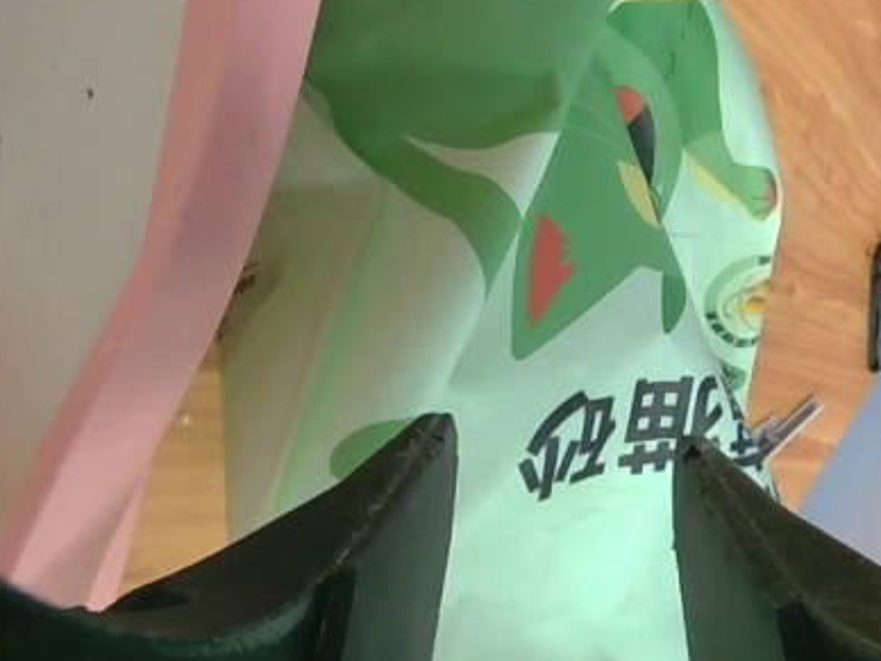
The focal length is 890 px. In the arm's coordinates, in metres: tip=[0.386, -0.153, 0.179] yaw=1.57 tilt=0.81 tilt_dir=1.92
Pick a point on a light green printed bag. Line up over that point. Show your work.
Light green printed bag: pixel (543, 262)
Spot straight below the gripper: (413, 340)
Gap right in the image ≈ 0.043 m
Gap up in the image ≈ -0.003 m
Image right, in the arm's axes = (cos(yaw), sin(yaw)) = (cos(1.57), sin(1.57)) = (0.001, 1.000)
Image up, in the arm's axes = (-sin(yaw), cos(yaw)) = (-1.000, 0.001)
Move = gap right · image right + gap up · image up = 0.043 · (0.001, 1.000) + (-0.003) · (-1.000, 0.001) = (0.003, 0.043) m
Target = tip + move = (0.386, -0.153) + (0.003, 0.043) = (0.389, -0.110) m
Length of the move = √(0.003² + 0.043²) = 0.043 m
Lined up before the move (within 0.02 m)? 0.043 ≥ 0.02, so no
